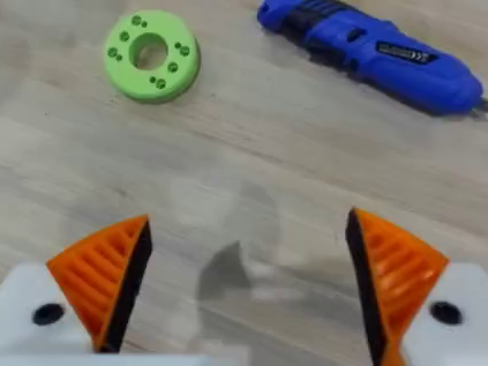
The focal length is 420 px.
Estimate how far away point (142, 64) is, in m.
0.417
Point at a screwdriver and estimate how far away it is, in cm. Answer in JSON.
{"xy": [353, 42], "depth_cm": 36.6}
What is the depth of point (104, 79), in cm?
42.1
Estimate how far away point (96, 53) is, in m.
0.425
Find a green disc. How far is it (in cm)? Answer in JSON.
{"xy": [149, 27], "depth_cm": 40.3}
